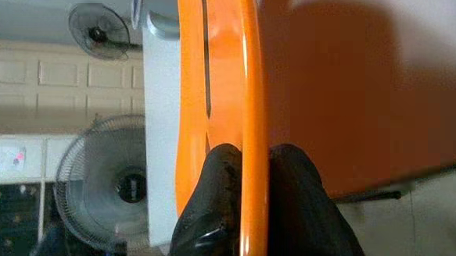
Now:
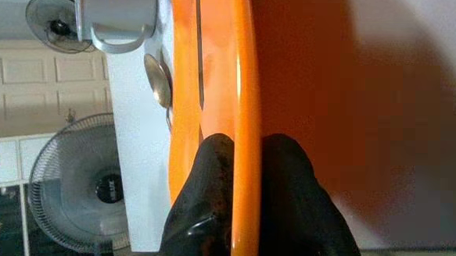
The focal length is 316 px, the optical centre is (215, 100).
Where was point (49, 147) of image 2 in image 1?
[77, 145]
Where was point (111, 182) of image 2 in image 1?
[133, 182]
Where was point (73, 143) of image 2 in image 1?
[102, 140]
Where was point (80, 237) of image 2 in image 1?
[98, 234]
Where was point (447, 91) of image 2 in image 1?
out of view
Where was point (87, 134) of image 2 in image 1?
[115, 133]
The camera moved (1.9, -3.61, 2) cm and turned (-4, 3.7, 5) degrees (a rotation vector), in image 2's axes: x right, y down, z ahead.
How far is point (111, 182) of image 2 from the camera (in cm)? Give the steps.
Match in image 1: (133, 182)
Lens distortion: small
Without the rotation = (133, 182) rotated by (4, -3.7, -5) degrees = (119, 168)
Shift in y = 168 - 182 = -14 px
Pixels from centre = 168 - 100 = 68 px
Depth = (focal length × move down - pixels from centre × move ahead) / shift = (316 × (-3.61) - 68 × 2) / (-14) = (-1140.76 - 136) / (-14) = -1276.76 / (-14) = 91.2 cm
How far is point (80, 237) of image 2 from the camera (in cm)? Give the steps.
Match in image 1: (98, 234)
Lens distortion: small
Without the rotation = (98, 234) rotated by (4, -3.7, -5) degrees = (89, 222)
Shift in y = 222 - 237 = -15 px
Pixels from centre = 222 - 100 = 122 px
Depth = (focal length × move down - pixels from centre × move ahead) / shift = (316 × (-3.61) - 122 × 2) / (-15) = (-1140.76 - 244) / (-15) = -1384.76 / (-15) = 92.3 cm
